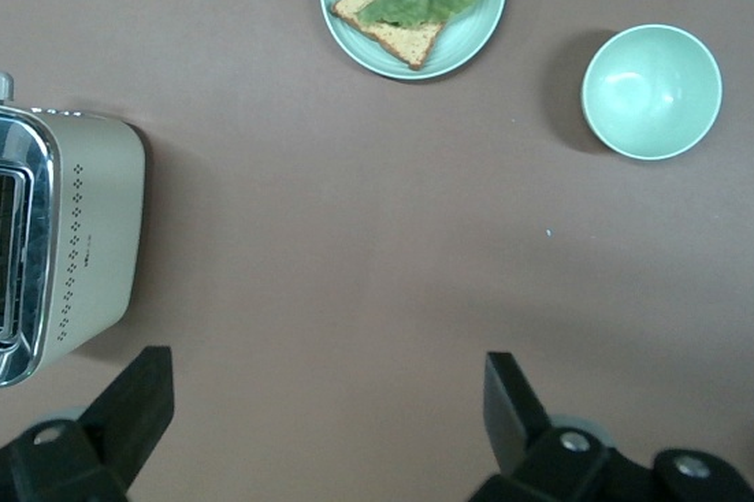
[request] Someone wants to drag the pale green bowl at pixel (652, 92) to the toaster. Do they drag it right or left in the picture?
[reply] left
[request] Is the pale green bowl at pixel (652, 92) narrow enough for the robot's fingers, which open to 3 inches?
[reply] no
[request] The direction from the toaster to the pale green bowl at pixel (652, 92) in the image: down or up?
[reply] up
